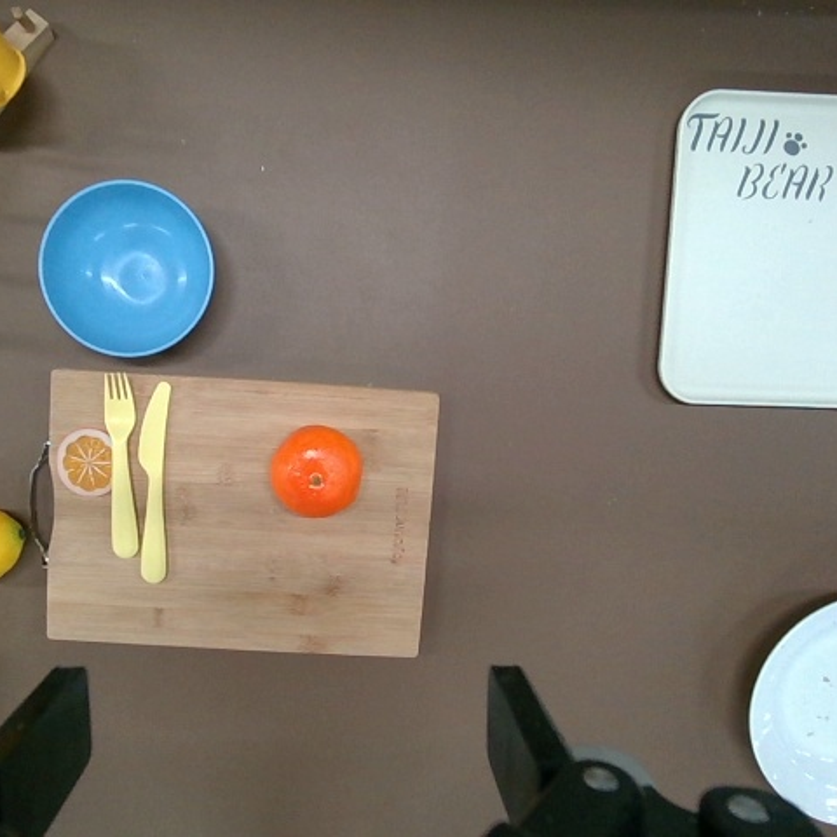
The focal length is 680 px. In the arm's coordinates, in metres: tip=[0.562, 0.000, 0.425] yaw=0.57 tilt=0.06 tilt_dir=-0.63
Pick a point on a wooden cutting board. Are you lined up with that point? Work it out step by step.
Wooden cutting board: pixel (264, 579)
Going straight down, the gripper lands at: (311, 439)
Error right in the image ≈ -0.045 m
Error up in the image ≈ -0.130 m
Image right, in the arm's axes = (cos(yaw), sin(yaw)) = (cos(0.57), sin(0.57)) = (0.842, 0.540)
Image up, in the arm's axes = (-sin(yaw), cos(yaw)) = (-0.540, 0.842)
Move = error right * image right + error up * image up = -0.045 * (0.842, 0.540) + (-0.130) * (-0.540, 0.842) = (0.032, -0.134) m
New position = tip + move = (0.562, 0.000) + (0.032, -0.134) = (0.594, -0.134) m
Distance to move = sqrt(0.032^2 + (-0.134)^2) = 0.138 m
Lined up (within 0.02 m)? 0.138 >= 0.02, so no
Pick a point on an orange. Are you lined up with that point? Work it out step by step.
Orange: pixel (318, 462)
Going straight down, the gripper lands at: (311, 439)
Error right in the image ≈ 0.006 m
Error up in the image ≈ -0.017 m
Image right, in the arm's axes = (cos(yaw), sin(yaw)) = (cos(0.57), sin(0.57)) = (0.842, 0.540)
Image up, in the arm's axes = (-sin(yaw), cos(yaw)) = (-0.540, 0.842)
Move = error right * image right + error up * image up = 0.006 * (0.842, 0.540) + (-0.017) * (-0.540, 0.842) = (0.014, -0.011) m
New position = tip + move = (0.562, 0.000) + (0.014, -0.011) = (0.576, -0.011) m
Distance to move = sqrt(0.014^2 + (-0.011)^2) = 0.018 m
Lined up (within 0.02 m)? 0.018 < 0.02, so yes
